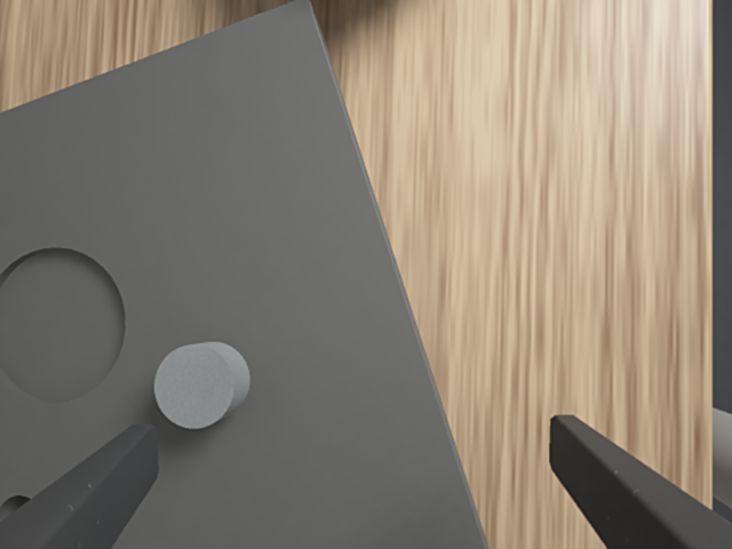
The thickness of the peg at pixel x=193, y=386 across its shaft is 0.024 m.
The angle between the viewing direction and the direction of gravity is 8 degrees.
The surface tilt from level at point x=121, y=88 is 0 degrees.
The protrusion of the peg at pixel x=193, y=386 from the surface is 0.014 m.
